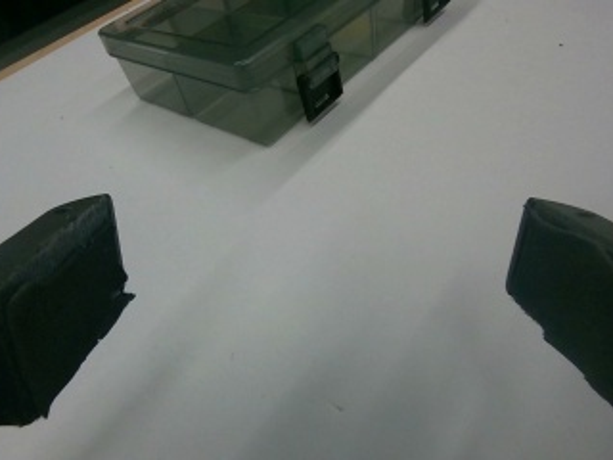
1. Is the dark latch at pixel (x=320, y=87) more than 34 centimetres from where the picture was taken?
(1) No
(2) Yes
1
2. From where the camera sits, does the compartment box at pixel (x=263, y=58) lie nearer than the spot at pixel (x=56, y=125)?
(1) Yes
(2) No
1
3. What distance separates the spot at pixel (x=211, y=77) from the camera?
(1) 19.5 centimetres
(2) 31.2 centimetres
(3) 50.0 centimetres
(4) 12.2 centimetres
1
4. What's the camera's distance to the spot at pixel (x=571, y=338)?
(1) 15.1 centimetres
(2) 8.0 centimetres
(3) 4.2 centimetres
2
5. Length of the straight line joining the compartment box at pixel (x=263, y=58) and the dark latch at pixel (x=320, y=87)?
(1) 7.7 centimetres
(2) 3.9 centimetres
2
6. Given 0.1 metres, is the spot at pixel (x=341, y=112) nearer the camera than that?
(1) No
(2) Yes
1
